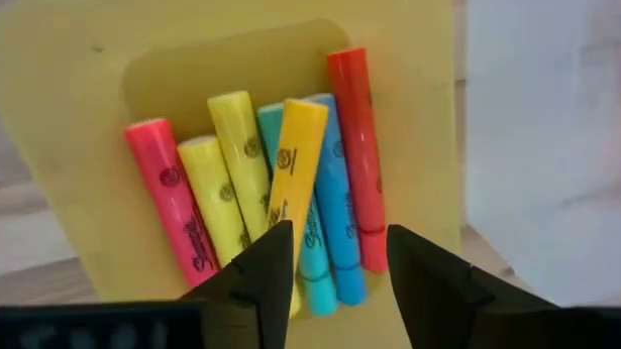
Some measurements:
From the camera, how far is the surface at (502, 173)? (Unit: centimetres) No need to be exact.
20 centimeters.
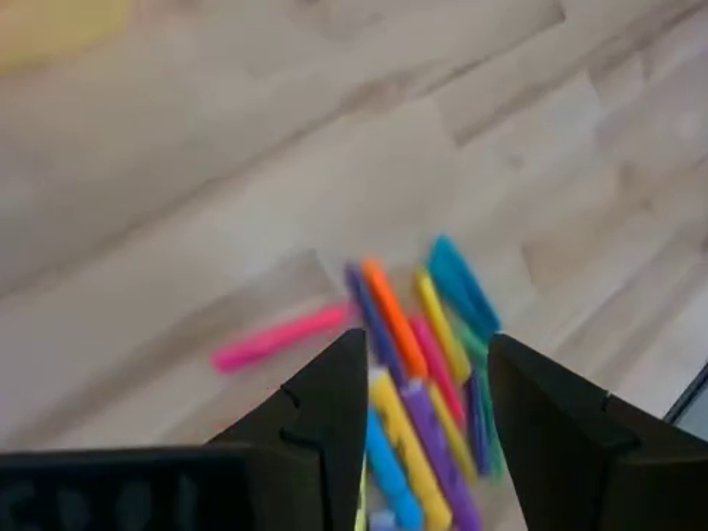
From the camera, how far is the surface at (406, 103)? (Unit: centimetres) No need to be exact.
31 centimeters.
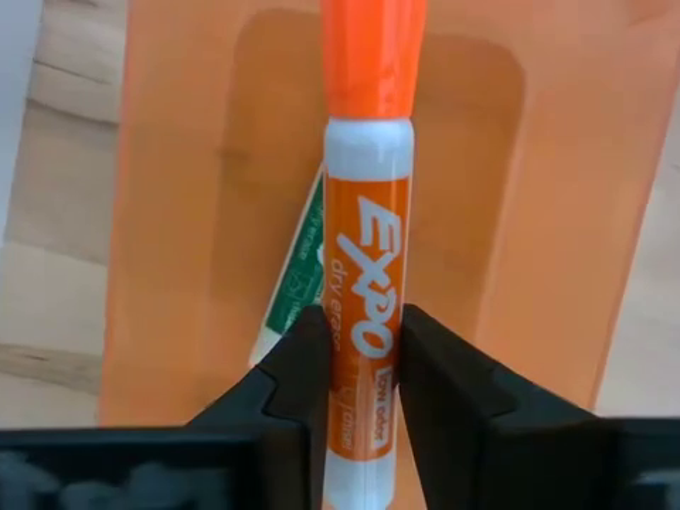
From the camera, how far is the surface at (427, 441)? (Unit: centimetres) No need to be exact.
9 centimeters.
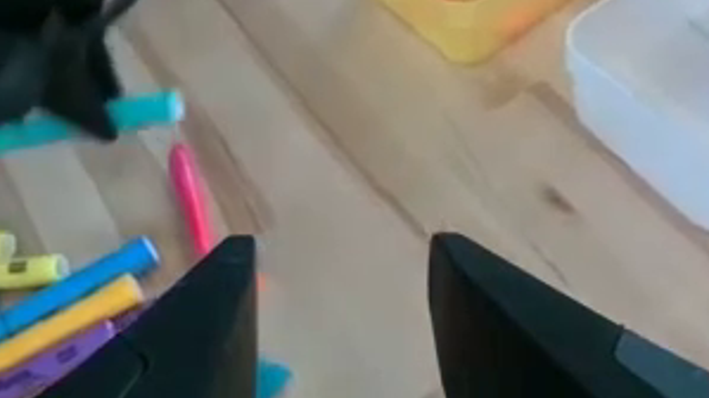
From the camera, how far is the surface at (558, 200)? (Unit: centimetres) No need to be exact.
43 centimeters.
